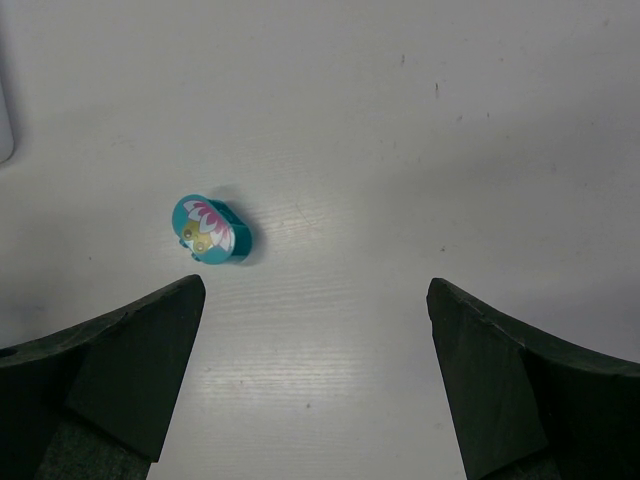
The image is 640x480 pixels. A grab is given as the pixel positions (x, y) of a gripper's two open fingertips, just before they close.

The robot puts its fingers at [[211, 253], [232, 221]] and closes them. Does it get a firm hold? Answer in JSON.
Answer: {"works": false, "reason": "too_narrow"}

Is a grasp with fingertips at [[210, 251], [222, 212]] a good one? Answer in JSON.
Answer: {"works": false, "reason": "too_narrow"}

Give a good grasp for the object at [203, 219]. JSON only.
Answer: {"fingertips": [[192, 261], [241, 204]]}

